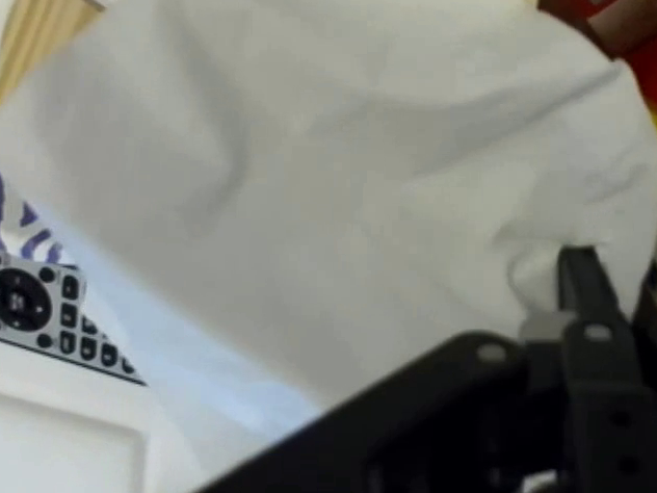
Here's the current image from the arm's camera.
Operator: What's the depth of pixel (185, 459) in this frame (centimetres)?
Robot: Estimated at 39.0 centimeters.
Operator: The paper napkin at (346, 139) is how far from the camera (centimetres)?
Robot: The paper napkin at (346, 139) sits about 16.6 centimeters away.
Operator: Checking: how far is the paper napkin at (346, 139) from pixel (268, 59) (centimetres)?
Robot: Just about 2.4 centimeters.
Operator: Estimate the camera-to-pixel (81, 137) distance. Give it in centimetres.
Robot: It's about 17.5 centimeters away.
